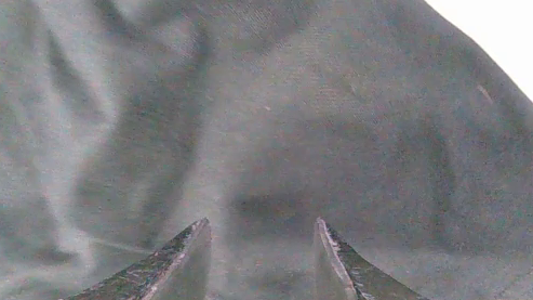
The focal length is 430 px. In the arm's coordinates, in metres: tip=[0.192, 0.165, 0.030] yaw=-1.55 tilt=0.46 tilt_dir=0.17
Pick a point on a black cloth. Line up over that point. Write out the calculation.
Black cloth: at (133, 79)
Where the gripper would land: (266, 205)
Gap right in the picture ≈ -0.047 m
Gap up in the picture ≈ 0.049 m
Picture right, in the arm's axes = (cos(yaw), sin(yaw)) = (cos(-1.55), sin(-1.55)) = (0.021, -1.000)
Picture up, in the arm's axes = (-sin(yaw), cos(yaw)) = (1.000, 0.021)
Move = gap right × picture right + gap up × picture up = -0.047 × (0.021, -1.000) + 0.049 × (1.000, 0.021) = (0.048, 0.048) m
Target = tip + move = (0.192, 0.165) + (0.048, 0.048) = (0.240, 0.213) m
Distance to move = √(0.048² + 0.048²) = 0.068 m
Lined up before the move (within 0.02 m)? 0.068 ≥ 0.02, so no
